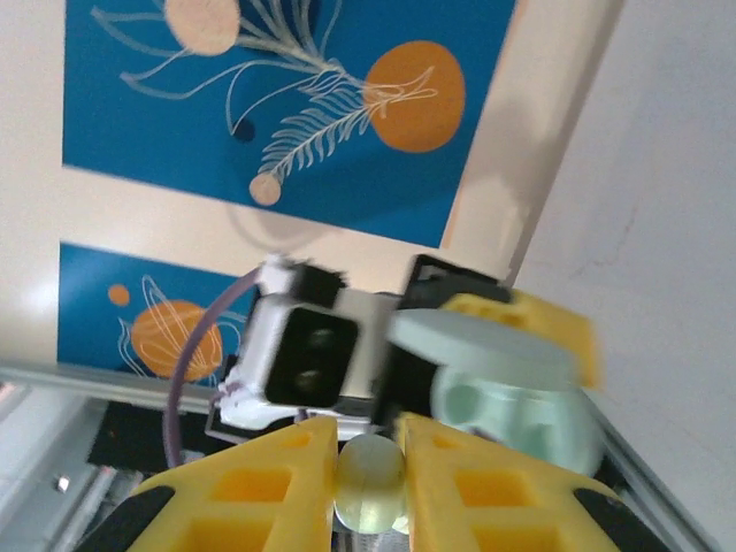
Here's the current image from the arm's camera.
Question: Quick one: depth of the pale teal earbud at x=372, y=483? A rough figure will do. Don't use digits.
Answer: Eighty-two millimetres

Question: In terms of distance to the camera, which is greater: the case at x=506, y=403 or the spot at pixel x=554, y=37?
Answer: The spot at pixel x=554, y=37

Question: Range to the spot at pixel x=661, y=78? A rough figure will do. Don't use digits.
Answer: Five hundred twenty millimetres

Question: In this image, which is closer: the spot at pixel x=291, y=167 or the spot at pixel x=612, y=482?
Answer: The spot at pixel x=612, y=482

Question: How far does the spot at pixel x=236, y=346 lie from the point of view of this shot? A rough figure will do. Don't use digits.
Answer: Eight hundred twenty-two millimetres

Question: In this picture, how far from the camera is the spot at pixel x=316, y=257? A rough figure will do. Don't use digits.
Answer: Seven hundred seventy-five millimetres

Question: Along the viewing direction, how far away is the spot at pixel x=403, y=478? A rough figure will do. Don't use digits.
Answer: Eighty-five millimetres

Question: What is the true 3D distance from the spot at pixel x=316, y=257 to the spot at pixel x=661, y=78? A rough figure will do. Don't use digits.
Answer: Five hundred thirty-six millimetres

